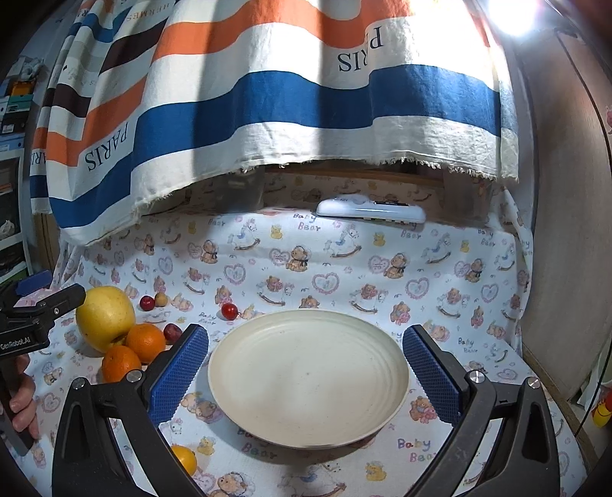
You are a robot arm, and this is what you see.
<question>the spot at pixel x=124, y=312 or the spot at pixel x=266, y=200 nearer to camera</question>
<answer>the spot at pixel x=124, y=312</answer>
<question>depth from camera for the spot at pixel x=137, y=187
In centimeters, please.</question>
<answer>21.5 cm</answer>
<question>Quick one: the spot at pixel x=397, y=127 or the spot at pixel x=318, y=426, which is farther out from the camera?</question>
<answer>the spot at pixel x=397, y=127</answer>
